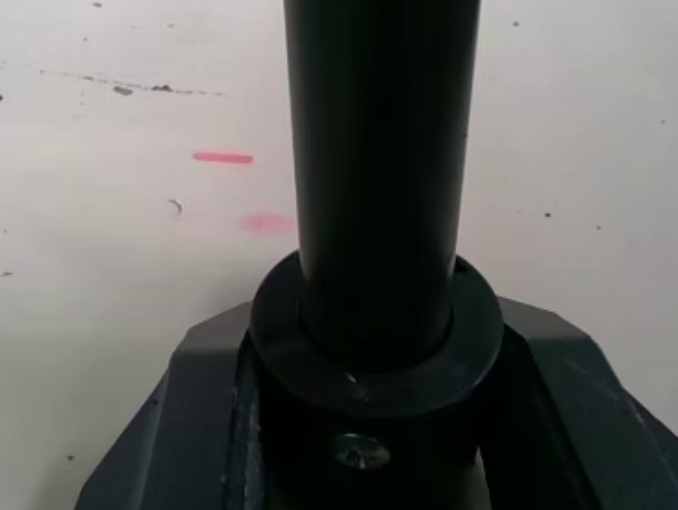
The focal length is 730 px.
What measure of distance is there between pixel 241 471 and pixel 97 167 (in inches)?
3.31

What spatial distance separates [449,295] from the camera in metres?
0.08

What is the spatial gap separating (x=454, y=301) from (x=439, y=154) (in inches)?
0.84

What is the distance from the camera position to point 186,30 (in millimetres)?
161

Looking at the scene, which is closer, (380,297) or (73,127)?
(380,297)

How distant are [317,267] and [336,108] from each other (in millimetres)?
17

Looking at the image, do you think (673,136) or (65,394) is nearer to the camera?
(65,394)

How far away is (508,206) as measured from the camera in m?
0.13

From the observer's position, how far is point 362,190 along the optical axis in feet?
0.21

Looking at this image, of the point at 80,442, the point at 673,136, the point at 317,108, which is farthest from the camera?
the point at 673,136

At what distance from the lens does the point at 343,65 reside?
0.199 feet

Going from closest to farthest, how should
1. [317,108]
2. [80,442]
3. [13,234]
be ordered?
[317,108], [80,442], [13,234]

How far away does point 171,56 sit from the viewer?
0.506ft

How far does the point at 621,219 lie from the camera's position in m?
0.13

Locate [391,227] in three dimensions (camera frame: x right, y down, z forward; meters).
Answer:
(0.005, -0.003, 0.067)

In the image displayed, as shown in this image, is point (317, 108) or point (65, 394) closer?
point (317, 108)

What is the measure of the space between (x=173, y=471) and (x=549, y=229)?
0.09 m

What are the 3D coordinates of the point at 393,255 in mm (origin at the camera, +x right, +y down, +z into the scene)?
(5, 0, 68)

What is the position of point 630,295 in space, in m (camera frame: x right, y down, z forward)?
(0.046, 0.006, 0.118)

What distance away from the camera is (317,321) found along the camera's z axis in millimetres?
76

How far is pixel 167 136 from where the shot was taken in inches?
5.41
